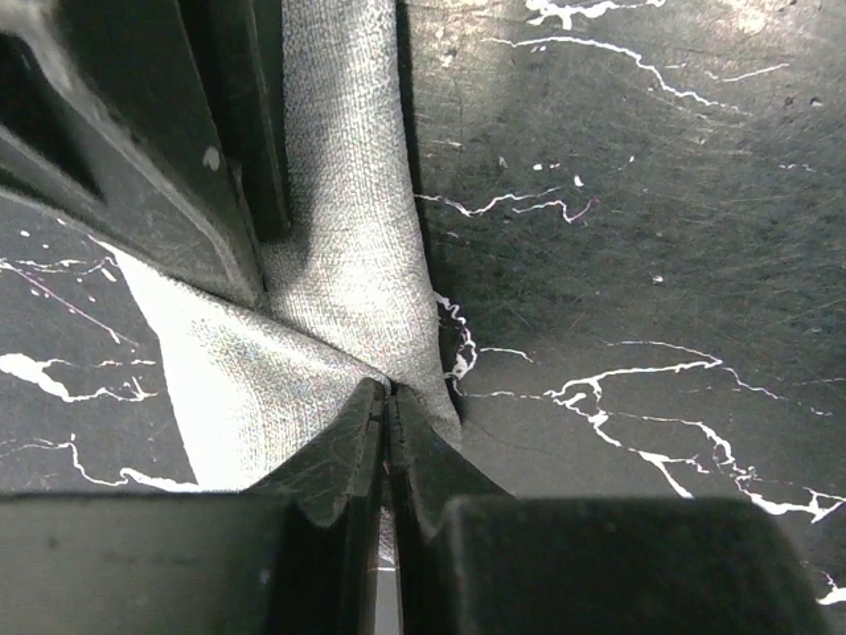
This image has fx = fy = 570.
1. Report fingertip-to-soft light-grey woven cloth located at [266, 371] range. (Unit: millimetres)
31 mm
